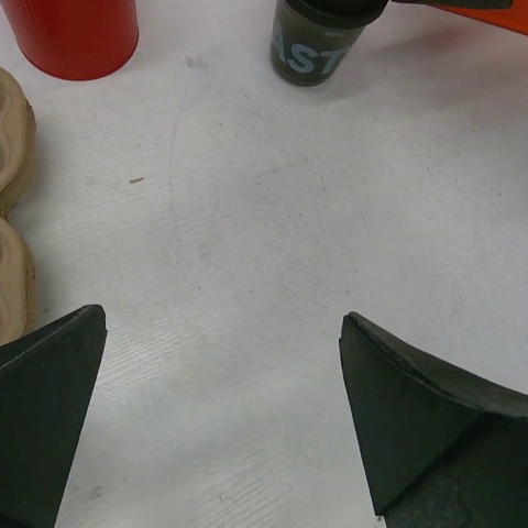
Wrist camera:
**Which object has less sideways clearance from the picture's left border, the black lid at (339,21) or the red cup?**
the red cup

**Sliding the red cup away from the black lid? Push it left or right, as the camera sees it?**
left

